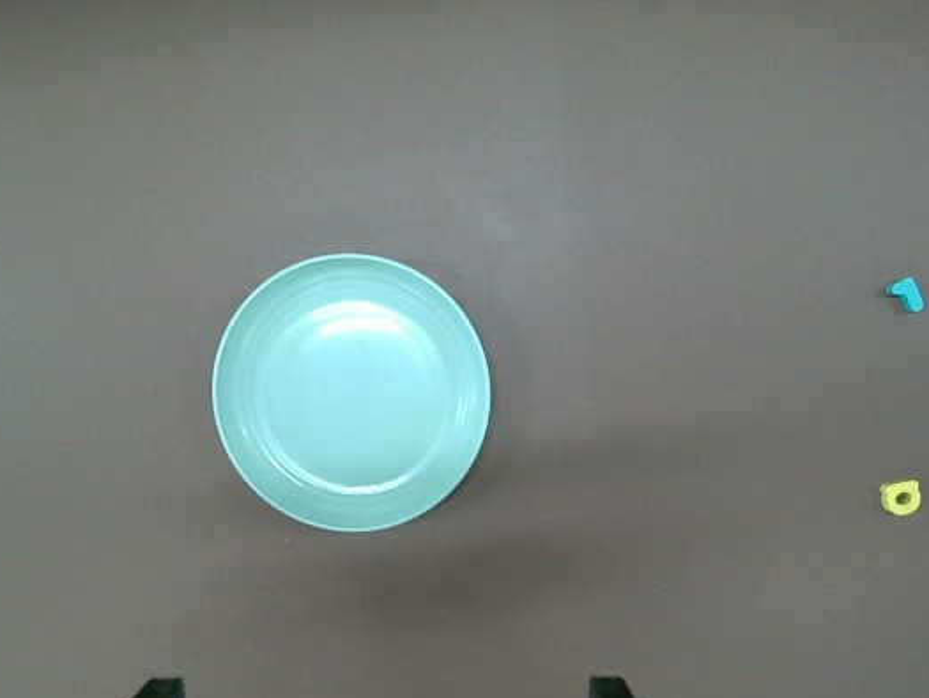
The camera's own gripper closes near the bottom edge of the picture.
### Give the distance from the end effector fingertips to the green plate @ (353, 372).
35.7cm.

